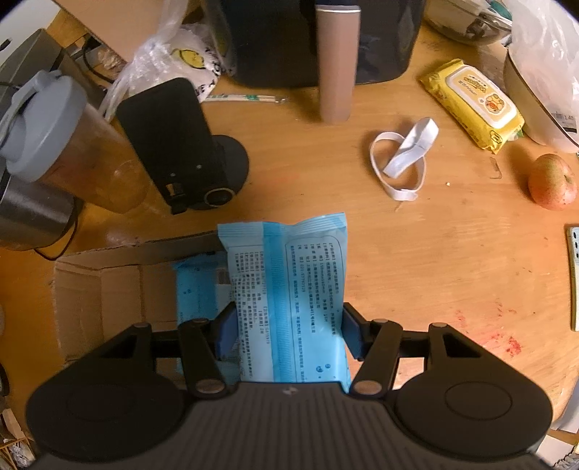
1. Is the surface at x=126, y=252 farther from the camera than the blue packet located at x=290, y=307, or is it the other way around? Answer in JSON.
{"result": "surface at x=126, y=252"}
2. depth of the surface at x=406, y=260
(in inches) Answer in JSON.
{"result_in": 9.9}
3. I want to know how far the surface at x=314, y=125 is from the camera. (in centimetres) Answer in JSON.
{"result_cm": 28.5}
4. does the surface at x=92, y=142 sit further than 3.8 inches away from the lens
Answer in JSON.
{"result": true}
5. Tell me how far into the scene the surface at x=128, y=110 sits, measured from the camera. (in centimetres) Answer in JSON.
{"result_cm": 15.5}
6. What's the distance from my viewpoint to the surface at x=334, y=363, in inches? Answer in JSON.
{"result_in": 4.9}
